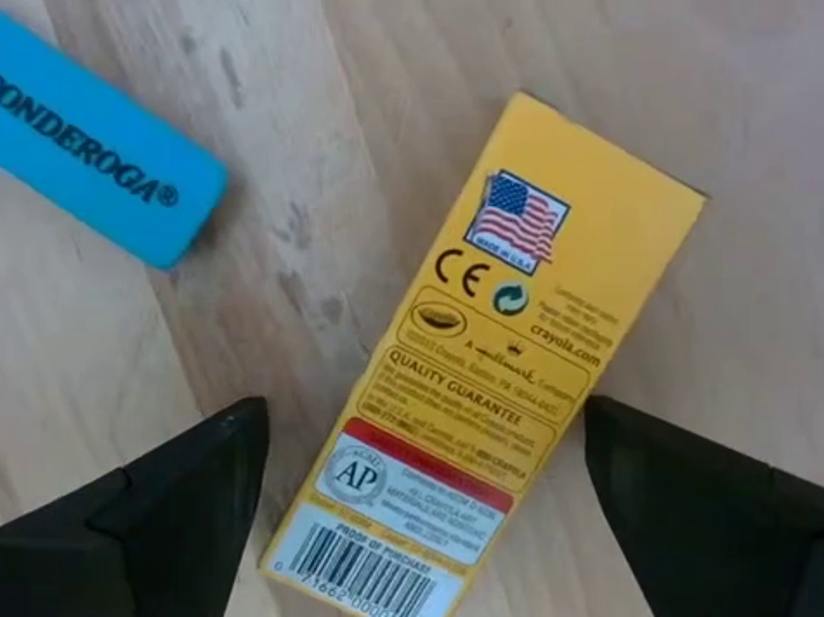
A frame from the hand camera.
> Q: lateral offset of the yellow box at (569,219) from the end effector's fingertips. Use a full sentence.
Centering the tool tip on the yellow box calls for a sideways translation of 0.9 in to the right.
